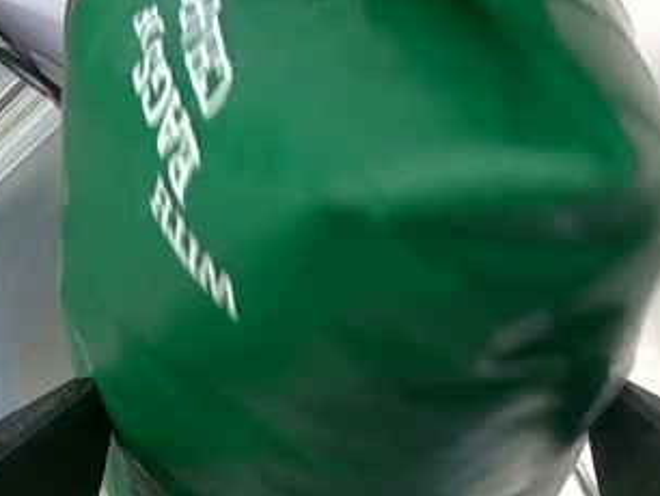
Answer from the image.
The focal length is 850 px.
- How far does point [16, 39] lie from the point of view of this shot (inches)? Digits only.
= 30.1
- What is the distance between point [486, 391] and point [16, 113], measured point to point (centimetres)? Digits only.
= 88.7
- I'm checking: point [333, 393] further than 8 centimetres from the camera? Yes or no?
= yes
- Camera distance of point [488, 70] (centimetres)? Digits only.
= 9.0
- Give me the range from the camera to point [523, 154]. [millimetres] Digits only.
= 86
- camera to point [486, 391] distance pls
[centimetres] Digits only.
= 9.7
